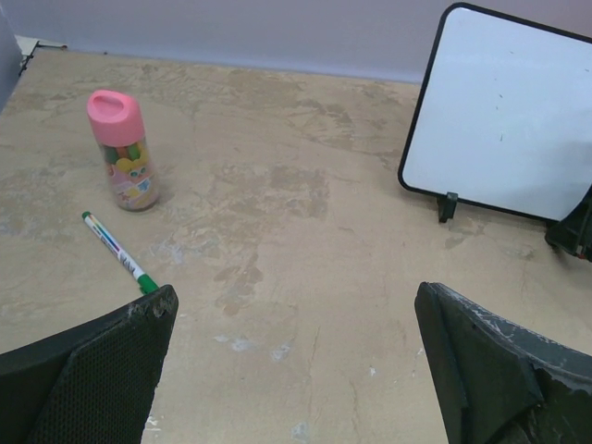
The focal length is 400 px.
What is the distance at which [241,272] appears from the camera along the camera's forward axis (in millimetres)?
410

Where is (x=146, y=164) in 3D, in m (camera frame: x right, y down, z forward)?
(-0.145, -0.056, 0.398)

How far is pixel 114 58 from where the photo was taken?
0.598 metres

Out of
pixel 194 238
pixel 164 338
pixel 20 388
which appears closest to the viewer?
pixel 20 388

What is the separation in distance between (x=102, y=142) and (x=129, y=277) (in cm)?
12.7

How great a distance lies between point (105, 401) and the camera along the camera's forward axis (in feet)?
0.320

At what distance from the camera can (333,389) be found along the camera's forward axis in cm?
34.9

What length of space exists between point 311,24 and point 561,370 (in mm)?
635

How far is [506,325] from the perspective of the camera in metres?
0.104

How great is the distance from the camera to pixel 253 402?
33.6cm

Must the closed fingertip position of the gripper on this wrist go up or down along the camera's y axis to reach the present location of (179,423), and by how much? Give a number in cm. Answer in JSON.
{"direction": "down", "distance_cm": 13.4}

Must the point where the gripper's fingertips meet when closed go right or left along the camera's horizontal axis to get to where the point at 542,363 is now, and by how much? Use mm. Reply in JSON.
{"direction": "right", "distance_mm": 44}

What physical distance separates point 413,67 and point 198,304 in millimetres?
540

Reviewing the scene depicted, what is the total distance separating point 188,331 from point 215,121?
0.962 feet

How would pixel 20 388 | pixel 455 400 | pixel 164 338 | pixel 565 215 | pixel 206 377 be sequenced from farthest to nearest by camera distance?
pixel 565 215, pixel 206 377, pixel 164 338, pixel 455 400, pixel 20 388

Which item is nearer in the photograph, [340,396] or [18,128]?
[340,396]

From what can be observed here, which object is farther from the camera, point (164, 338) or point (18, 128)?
point (18, 128)

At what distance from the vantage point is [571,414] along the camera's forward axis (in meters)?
0.059

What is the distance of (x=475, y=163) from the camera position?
455mm

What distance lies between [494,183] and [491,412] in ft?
1.426

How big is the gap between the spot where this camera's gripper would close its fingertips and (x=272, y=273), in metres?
0.268

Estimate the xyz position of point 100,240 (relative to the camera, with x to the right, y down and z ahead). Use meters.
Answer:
(-0.196, 0.018, 0.413)

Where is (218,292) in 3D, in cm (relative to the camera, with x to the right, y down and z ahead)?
(-7.5, 6.9, 39.3)

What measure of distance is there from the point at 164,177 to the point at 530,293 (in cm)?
44.5

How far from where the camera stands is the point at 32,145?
0.478m

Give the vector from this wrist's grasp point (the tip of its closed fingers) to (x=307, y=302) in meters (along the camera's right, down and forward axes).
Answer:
(0.009, 0.054, 0.250)

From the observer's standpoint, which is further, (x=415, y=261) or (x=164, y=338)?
(x=415, y=261)
